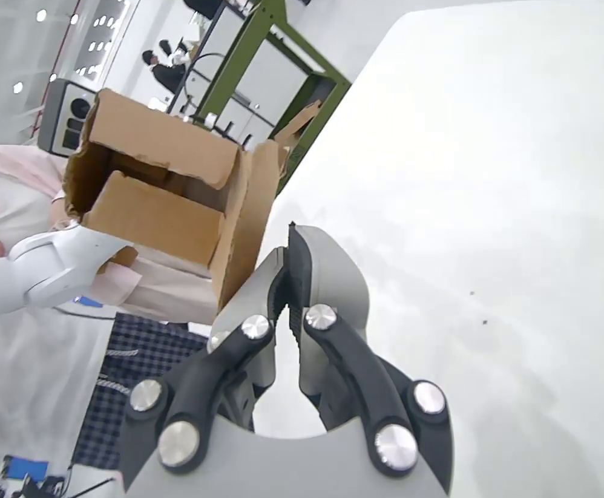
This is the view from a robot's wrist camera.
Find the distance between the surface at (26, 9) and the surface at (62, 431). approximately 6585 millimeters
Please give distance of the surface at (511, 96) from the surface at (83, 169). approximately 349 millimeters
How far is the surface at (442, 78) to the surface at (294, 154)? approximately 735 millimeters
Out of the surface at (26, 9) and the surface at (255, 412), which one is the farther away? the surface at (26, 9)
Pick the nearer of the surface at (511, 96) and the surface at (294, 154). the surface at (511, 96)
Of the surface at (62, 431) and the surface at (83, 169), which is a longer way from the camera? the surface at (62, 431)
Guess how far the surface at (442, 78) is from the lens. approximately 340 millimeters
